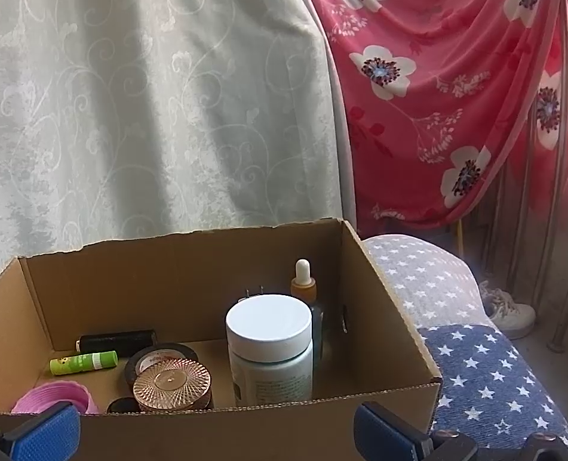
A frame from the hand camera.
* **distance from the green tube at pixel (83, 362) to the shoe at pixel (509, 311) (millimeters):** 1129
* **the blue star-patterned cushion at pixel (491, 377) depth (millimeters):** 340
* **range to the dropper bottle at pixel (304, 281) (millimeters):** 346
* **distance camera to the gold-lidded jar at pixel (171, 383) (millimeters):** 298
